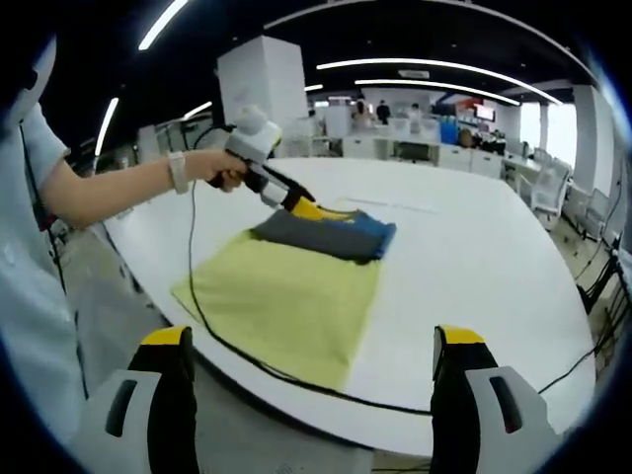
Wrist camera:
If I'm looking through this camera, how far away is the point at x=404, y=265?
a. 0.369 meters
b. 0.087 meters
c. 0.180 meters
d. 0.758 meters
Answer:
a
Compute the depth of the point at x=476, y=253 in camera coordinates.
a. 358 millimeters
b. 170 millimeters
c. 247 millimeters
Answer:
a
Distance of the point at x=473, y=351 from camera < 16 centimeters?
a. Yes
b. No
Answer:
a
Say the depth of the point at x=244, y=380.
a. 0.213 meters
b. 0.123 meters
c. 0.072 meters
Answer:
a
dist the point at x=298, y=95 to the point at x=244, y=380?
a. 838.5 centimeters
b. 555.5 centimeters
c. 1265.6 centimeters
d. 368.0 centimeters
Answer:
d
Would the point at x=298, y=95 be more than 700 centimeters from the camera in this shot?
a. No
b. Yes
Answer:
a
